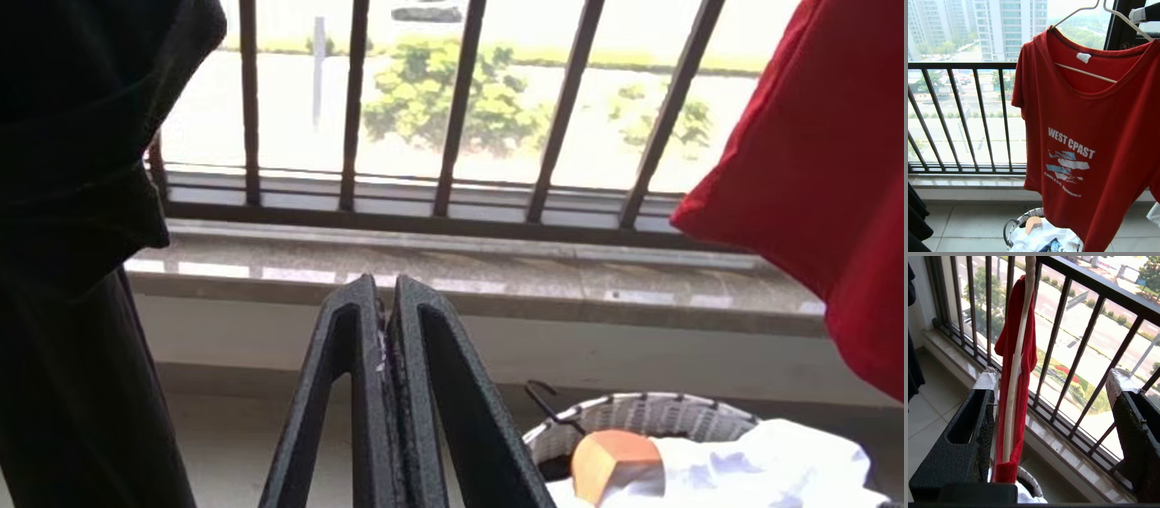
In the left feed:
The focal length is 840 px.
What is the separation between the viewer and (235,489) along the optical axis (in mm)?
1224

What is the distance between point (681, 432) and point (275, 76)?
69.5cm

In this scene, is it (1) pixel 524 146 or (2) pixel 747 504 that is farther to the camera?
(1) pixel 524 146

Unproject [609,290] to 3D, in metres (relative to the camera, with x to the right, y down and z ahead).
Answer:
(0.218, 0.055, 1.240)

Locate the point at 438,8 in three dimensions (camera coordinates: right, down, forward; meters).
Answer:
(-0.022, -0.315, 1.120)

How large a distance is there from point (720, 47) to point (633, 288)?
338 millimetres

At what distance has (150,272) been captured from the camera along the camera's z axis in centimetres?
113.8

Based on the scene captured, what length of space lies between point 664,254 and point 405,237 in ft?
1.282

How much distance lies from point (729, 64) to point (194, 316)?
2.737ft

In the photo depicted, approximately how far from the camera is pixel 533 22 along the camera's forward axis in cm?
115.4

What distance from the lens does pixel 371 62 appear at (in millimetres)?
1155

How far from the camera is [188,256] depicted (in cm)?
117.9

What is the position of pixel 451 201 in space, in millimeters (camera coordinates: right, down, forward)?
(-5, -77, 1269)

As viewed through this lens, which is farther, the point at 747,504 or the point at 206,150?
the point at 206,150

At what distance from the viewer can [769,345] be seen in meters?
1.320

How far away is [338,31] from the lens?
112.0 cm

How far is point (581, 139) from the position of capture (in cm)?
128.3

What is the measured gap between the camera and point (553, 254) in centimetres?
129.1

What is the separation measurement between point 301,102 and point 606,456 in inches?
24.96

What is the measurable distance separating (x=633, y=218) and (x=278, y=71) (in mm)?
561
